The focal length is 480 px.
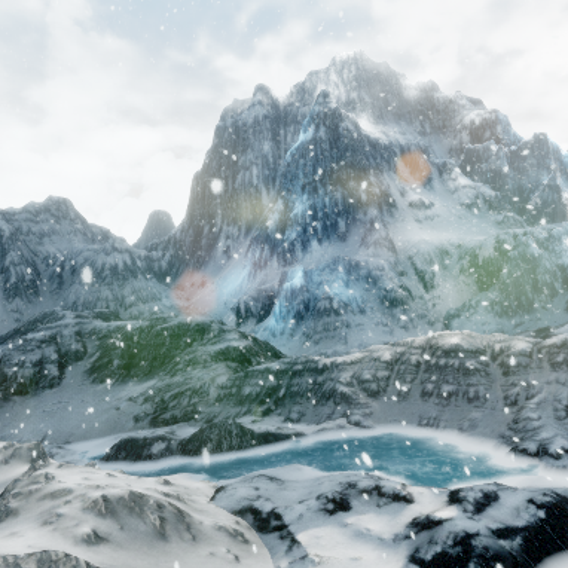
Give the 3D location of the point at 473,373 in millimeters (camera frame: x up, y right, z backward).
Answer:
(-2055, 4505, -11268)

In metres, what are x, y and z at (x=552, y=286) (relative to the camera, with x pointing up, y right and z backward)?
(-0.03, 12.86, -21.99)

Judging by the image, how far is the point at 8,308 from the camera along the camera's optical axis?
30058mm

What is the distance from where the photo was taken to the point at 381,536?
6242 millimetres

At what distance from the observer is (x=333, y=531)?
651 cm

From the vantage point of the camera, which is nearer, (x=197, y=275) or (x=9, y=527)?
(x=9, y=527)

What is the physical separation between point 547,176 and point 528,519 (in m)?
39.7

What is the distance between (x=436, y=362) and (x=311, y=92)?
145ft

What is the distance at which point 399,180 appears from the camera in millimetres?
37809

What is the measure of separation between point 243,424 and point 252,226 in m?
34.0

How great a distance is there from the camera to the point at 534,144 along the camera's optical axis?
39.1 m

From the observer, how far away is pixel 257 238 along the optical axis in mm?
38880

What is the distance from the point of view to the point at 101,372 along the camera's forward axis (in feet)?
54.3

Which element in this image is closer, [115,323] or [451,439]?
[451,439]

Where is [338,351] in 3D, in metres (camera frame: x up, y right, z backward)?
(-2.71, 2.37, -20.45)

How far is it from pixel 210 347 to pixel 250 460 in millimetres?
6000

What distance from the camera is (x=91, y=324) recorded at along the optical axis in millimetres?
21059

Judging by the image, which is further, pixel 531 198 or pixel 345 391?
pixel 531 198

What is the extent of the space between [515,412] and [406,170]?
3351 cm

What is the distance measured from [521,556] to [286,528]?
2855mm

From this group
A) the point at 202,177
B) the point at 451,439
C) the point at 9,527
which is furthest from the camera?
the point at 202,177

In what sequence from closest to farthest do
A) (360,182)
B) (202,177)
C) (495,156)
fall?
1. (360,182)
2. (495,156)
3. (202,177)

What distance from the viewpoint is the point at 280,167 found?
4653 cm
